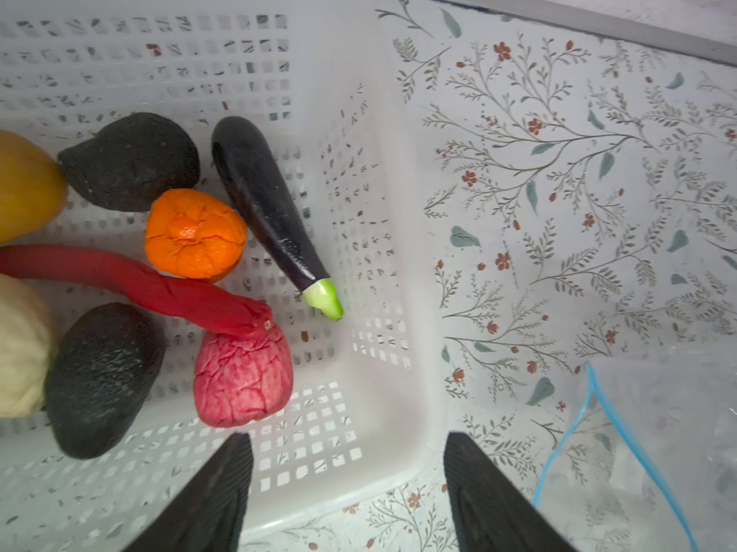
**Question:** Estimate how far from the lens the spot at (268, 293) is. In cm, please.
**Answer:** about 25.3 centimeters

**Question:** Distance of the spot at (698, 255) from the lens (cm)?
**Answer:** about 36.7 centimeters

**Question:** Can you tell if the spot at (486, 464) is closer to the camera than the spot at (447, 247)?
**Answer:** yes

